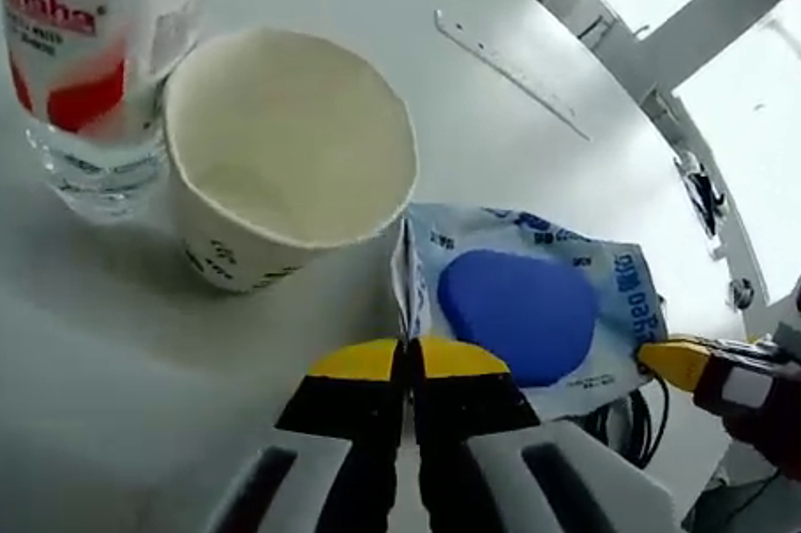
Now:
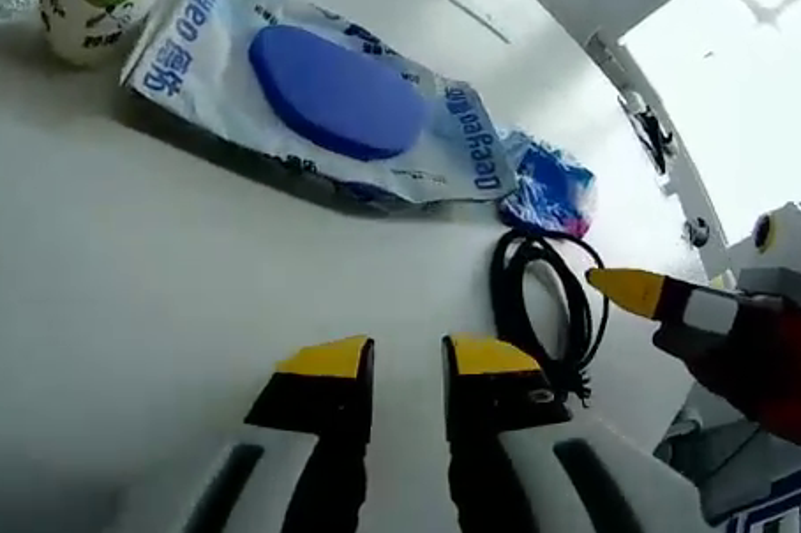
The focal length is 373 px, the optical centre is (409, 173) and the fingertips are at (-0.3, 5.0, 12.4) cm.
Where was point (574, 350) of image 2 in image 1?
[634, 450]
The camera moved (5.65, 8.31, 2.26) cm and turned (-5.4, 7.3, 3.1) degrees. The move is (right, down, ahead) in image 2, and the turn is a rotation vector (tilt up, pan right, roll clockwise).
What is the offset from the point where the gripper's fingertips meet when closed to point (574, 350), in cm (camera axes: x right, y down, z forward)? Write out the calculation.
In image 1: (634, 450)
Lens distortion: too large to triangulate
Depth ≈ 22.0 cm
Right of the camera ≈ 11.5 cm
Down from the camera ≈ 12.3 cm
Offset = (right, down, depth) - fingertips = (11.5, 12.3, 22.0) - (-0.3, 5.0, 12.4) = (11.8, 7.3, 9.6) cm
Between the fingers? no
